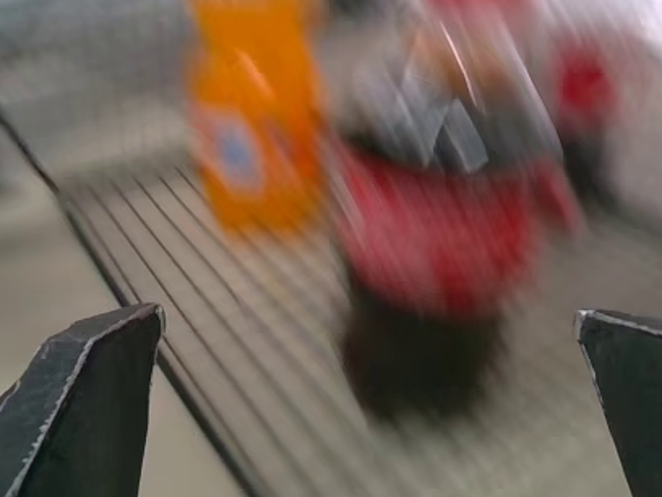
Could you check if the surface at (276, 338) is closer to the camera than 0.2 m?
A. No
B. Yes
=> A.
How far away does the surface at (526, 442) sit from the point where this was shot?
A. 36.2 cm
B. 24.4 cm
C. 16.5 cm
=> B.
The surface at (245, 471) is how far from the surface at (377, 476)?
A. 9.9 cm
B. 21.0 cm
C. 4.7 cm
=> C.
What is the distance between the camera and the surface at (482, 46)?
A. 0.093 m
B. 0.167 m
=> B.
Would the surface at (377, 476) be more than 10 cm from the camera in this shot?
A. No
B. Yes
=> B.
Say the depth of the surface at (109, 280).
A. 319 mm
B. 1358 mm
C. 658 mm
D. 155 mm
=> A.
